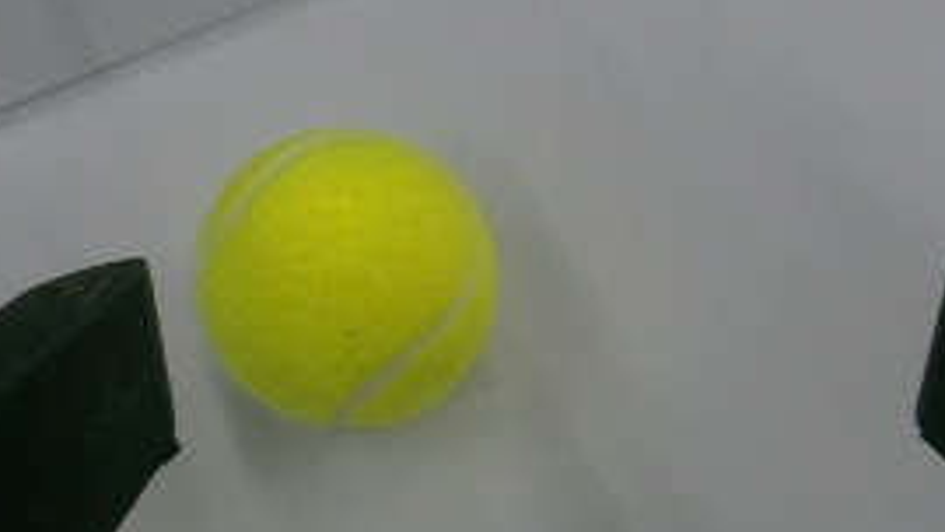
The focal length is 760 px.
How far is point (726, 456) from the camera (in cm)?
19.3
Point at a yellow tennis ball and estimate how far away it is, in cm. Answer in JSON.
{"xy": [344, 246], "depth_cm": 14.8}
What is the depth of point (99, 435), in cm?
7.4
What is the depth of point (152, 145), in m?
0.232
